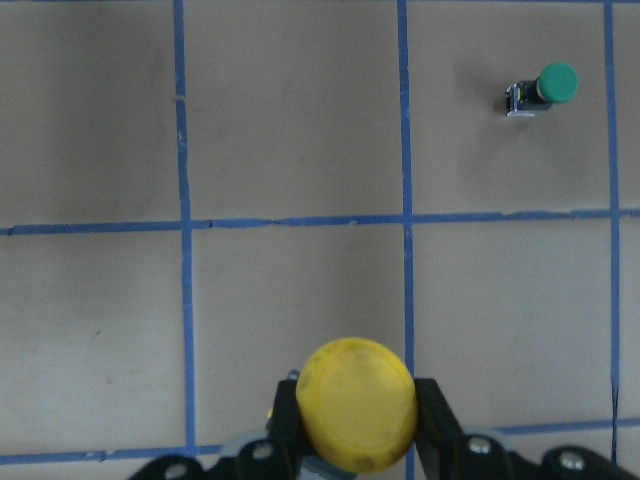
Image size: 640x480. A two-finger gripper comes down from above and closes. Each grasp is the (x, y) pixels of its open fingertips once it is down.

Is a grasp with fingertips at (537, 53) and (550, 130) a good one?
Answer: Yes

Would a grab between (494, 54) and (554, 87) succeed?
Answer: No

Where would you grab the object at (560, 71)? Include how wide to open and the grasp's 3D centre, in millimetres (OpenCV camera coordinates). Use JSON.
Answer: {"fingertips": [[528, 65], [554, 118]], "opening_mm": 60, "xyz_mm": [222, -149, 468]}

